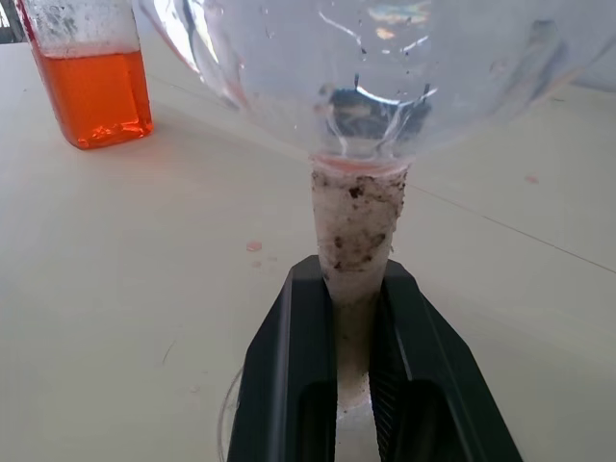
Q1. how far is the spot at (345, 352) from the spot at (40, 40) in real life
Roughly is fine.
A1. Around 25 centimetres.

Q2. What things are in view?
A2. A container of orange-red liquid, a clear rounded object with a dirty white stem, black gripper fingers, and a pale tabletop

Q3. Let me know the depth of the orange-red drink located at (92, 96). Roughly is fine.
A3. Around 24 centimetres.

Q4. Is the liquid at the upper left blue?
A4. No, it's orange-red

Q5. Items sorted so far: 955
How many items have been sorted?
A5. 955 items

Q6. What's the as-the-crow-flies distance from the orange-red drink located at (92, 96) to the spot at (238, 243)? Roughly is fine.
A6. Around 16 centimetres.

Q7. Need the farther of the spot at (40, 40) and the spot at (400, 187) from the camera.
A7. The spot at (40, 40).

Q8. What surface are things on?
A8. A pale, off-white tabletop with some marks

